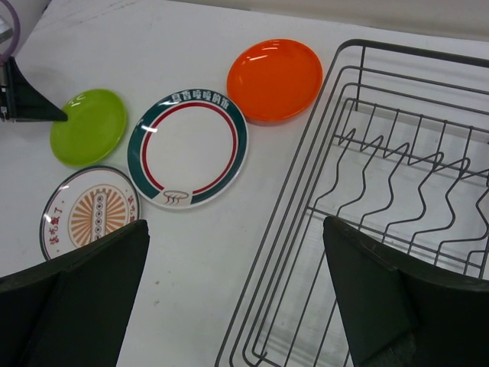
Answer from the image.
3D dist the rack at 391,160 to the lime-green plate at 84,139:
503 mm
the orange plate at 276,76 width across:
144 mm
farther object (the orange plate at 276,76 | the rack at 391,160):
the orange plate
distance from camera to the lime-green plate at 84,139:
532 mm
